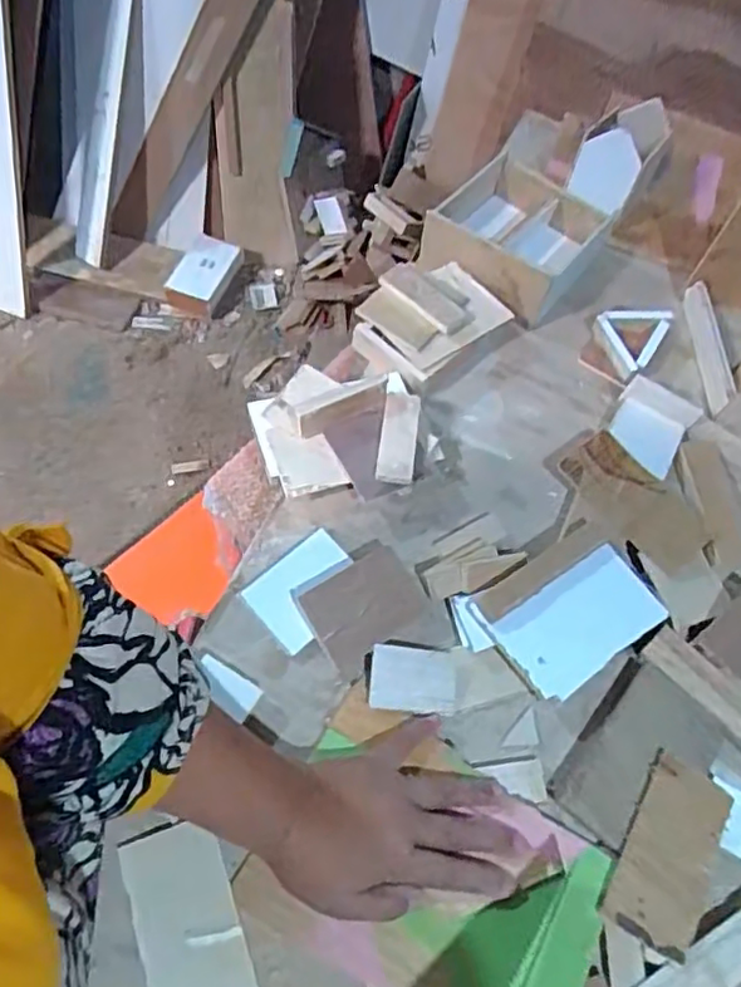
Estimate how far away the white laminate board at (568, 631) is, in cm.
56.5
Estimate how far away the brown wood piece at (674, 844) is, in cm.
48.9
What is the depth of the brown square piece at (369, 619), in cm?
55.8
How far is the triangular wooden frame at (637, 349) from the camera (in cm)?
72.0
